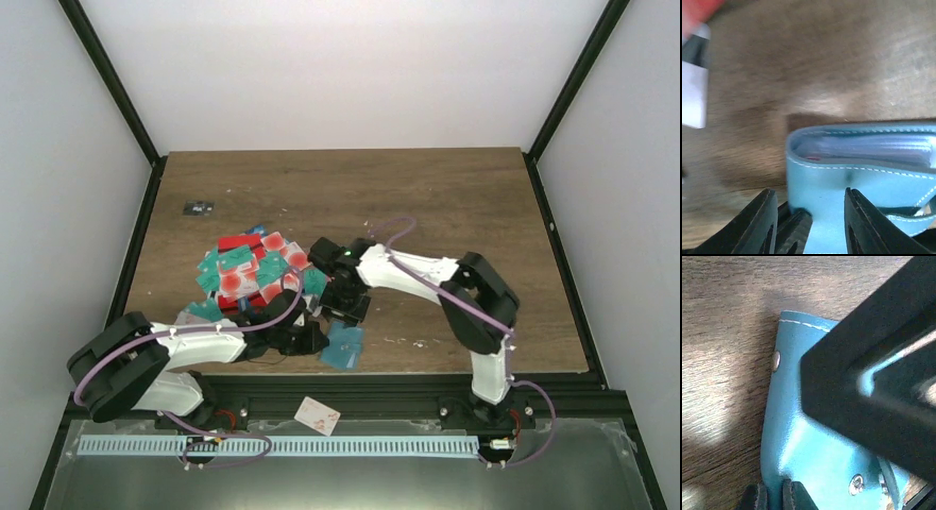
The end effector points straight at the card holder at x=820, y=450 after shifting 0.015 metres to the right and 0.012 metres up.
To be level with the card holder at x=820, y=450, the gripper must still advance 0.010 metres.
